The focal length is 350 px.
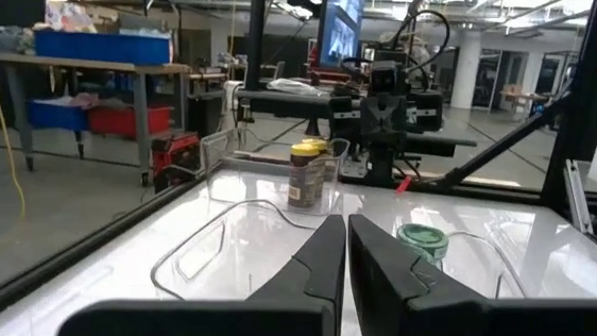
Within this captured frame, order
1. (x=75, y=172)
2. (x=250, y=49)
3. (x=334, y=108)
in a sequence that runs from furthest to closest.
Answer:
(x=75, y=172), (x=250, y=49), (x=334, y=108)

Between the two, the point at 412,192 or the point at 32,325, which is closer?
the point at 32,325

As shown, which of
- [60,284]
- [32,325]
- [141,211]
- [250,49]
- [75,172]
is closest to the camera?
[32,325]

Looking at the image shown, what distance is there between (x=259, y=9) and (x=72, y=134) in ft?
12.94

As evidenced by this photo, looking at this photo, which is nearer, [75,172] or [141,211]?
[141,211]

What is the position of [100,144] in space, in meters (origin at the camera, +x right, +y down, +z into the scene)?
(-2.236, -0.270, 3.978)

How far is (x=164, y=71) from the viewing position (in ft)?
9.80

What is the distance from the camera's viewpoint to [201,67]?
12.646 feet

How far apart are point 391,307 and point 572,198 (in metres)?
0.76

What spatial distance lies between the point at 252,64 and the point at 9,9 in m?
3.38

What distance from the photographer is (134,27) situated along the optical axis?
125.89 inches

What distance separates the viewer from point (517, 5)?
136.82 inches

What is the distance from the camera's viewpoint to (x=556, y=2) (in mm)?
3396

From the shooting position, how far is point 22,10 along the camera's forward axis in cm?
332.4

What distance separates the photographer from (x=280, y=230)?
1.723ft

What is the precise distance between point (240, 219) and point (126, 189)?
2770 mm

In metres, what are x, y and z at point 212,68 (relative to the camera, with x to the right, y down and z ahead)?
(-0.953, -1.112, 3.897)

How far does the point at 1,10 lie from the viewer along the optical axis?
318.3 cm

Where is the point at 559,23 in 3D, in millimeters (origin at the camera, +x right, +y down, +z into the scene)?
(2776, -1533, 3489)

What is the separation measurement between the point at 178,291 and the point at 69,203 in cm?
277.0

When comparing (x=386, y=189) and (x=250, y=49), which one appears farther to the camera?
(x=250, y=49)

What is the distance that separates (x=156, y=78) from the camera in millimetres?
3275

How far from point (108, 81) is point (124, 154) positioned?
0.79 m
